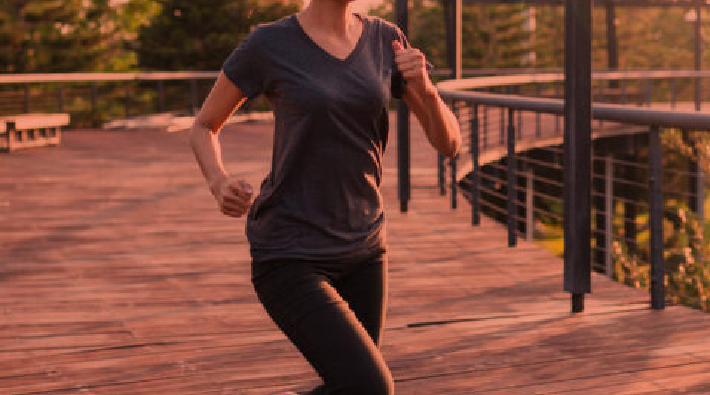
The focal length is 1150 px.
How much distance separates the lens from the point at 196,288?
6297mm

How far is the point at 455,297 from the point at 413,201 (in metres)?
3.88

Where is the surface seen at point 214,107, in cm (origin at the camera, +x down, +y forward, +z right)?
(-22, 281, -35)

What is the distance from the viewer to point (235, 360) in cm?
474

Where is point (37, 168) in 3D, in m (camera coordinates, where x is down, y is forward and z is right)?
(-0.34, 13.20, -3.72)

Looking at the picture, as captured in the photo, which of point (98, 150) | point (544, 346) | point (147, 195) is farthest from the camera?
point (98, 150)

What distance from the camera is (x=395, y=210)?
9.26m

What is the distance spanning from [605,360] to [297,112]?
2509 millimetres

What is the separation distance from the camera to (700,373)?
4516 mm

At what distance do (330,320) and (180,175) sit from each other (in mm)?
9784

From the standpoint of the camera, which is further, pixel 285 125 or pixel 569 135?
pixel 569 135

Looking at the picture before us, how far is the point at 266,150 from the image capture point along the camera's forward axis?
15373 mm

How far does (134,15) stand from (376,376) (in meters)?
55.8

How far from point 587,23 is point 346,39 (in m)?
2.71

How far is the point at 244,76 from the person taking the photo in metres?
2.73

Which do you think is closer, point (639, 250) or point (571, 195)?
point (571, 195)

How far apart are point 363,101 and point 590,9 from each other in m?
2.80

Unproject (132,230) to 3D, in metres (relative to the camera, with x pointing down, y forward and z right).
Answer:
(0.25, 8.38, -1.64)

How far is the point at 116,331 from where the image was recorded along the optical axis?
5296 millimetres

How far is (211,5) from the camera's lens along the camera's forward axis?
41484 millimetres

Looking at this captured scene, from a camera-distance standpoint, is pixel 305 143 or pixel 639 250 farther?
pixel 639 250

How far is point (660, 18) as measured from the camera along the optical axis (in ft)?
249

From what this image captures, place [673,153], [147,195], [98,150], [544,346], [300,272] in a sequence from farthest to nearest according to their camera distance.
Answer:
[673,153], [98,150], [147,195], [544,346], [300,272]
